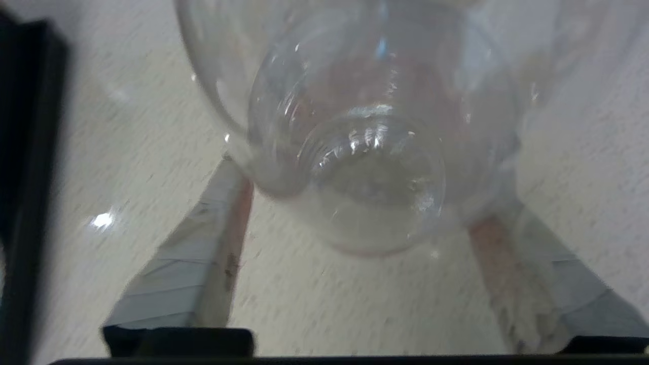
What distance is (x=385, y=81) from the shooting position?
18.6 centimetres

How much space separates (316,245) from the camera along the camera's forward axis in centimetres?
16.9

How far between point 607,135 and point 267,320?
0.203 meters

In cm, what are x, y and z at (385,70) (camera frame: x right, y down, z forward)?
(3.4, -6.4, 18.7)

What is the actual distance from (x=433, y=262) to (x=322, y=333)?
0.065 m

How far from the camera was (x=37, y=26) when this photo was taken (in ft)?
0.686

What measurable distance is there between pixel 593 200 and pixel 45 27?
0.340 meters

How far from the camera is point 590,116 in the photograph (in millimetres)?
177

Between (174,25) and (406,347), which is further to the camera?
(174,25)

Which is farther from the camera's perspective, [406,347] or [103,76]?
[103,76]

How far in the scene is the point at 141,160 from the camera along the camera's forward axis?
0.184 meters

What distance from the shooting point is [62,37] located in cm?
20.9

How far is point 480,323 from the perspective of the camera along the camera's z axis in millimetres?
156

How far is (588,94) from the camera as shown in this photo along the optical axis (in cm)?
18.1

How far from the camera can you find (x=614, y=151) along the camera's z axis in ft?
0.560

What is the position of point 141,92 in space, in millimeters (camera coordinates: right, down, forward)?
(-111, -54, 194)

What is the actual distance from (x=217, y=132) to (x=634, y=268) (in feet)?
0.742

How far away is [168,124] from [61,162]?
0.223ft

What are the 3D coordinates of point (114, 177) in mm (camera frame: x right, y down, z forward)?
(-119, -3, 183)

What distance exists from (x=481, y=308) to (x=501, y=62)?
0.431 feet
